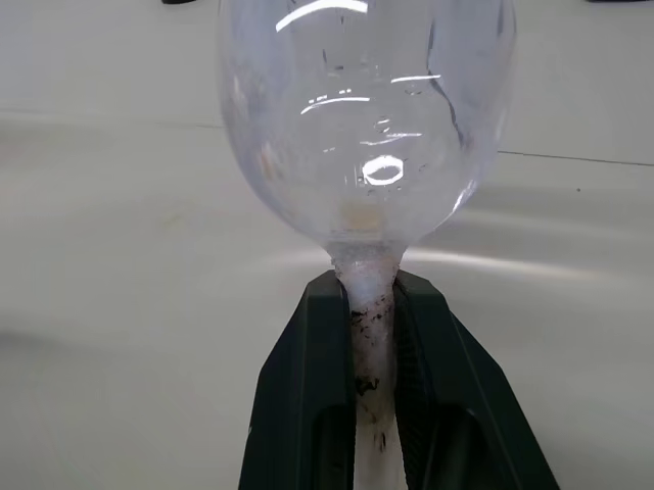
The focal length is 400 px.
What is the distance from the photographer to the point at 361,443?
7.7 cm

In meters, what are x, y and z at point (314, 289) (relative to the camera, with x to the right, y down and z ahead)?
(-0.002, 0.009, 0.080)

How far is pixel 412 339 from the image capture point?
68mm

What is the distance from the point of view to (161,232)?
216 millimetres

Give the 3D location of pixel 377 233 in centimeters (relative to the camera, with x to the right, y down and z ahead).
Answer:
(1.2, -0.3, 9.0)

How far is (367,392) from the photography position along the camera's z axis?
0.252 feet

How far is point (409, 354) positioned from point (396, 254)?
0.90 inches

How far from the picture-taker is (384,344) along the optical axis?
0.079 m

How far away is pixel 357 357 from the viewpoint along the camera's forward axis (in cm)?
7.8

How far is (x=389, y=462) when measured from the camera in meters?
0.079

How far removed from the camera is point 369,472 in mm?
78

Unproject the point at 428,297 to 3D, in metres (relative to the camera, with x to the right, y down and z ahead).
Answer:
(0.020, 0.010, 0.076)

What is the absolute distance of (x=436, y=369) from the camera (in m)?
0.063

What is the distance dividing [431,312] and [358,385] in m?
0.020
